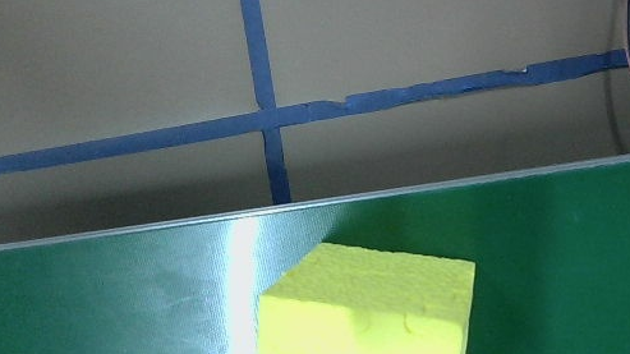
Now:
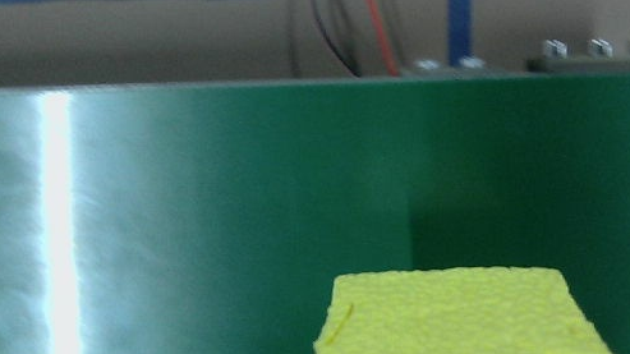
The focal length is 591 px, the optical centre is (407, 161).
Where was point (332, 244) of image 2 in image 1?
out of view
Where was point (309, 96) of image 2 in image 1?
out of view
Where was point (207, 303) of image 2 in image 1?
out of view
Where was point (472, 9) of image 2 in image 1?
out of view
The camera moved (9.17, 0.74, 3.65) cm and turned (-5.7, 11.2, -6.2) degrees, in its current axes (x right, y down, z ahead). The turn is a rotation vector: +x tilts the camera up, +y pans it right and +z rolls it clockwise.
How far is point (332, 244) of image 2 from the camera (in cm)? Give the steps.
Same point in image 1: out of view, so can't triangulate
Estimated depth: about 19.2 cm
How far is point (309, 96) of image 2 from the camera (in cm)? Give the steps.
Same point in image 1: out of view, so can't triangulate
Estimated depth: about 18.4 cm
